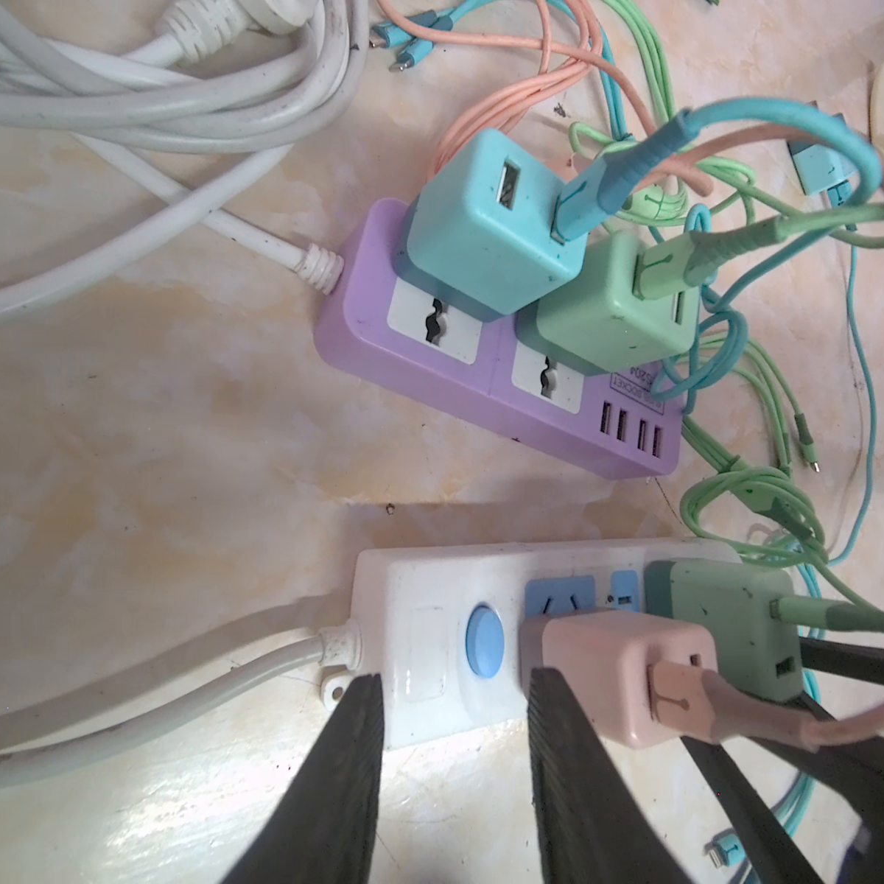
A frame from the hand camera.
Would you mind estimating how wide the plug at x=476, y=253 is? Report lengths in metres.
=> Just about 0.045 metres.
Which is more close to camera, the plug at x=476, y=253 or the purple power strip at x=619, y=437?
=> The plug, I think.
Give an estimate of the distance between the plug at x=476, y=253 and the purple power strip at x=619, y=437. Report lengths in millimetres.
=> It comes to 109 millimetres.
